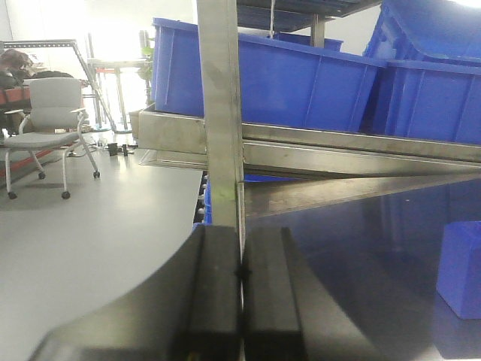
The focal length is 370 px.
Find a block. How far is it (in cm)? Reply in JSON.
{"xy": [460, 268], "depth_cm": 31.7}
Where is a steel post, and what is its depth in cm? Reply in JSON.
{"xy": [222, 112], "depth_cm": 62.5}
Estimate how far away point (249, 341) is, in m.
0.07
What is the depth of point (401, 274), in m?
0.39
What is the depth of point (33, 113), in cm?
265.6
